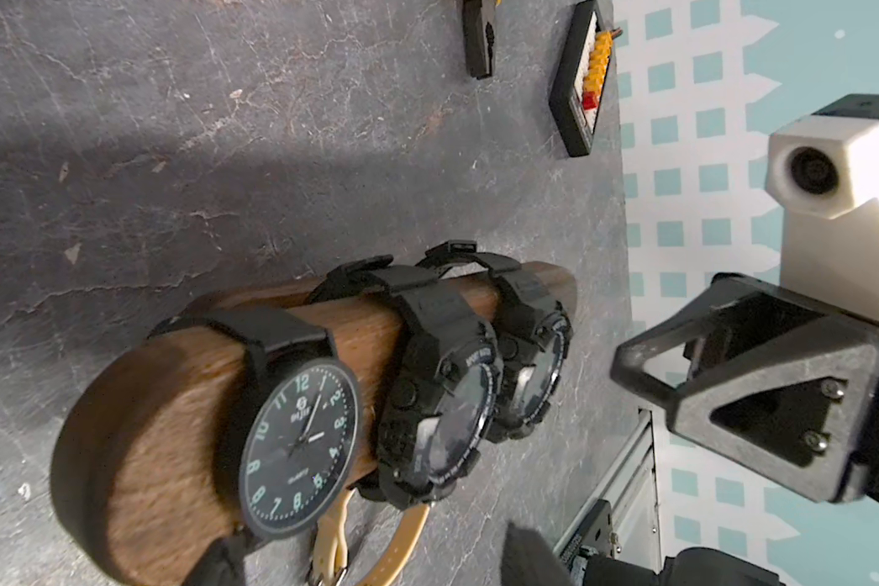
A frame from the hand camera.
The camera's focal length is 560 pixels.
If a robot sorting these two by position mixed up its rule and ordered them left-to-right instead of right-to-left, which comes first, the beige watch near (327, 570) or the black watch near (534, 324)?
The beige watch.
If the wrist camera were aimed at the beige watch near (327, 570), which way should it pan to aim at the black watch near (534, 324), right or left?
Right.
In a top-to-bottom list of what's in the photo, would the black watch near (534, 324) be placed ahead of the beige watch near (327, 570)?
Yes.
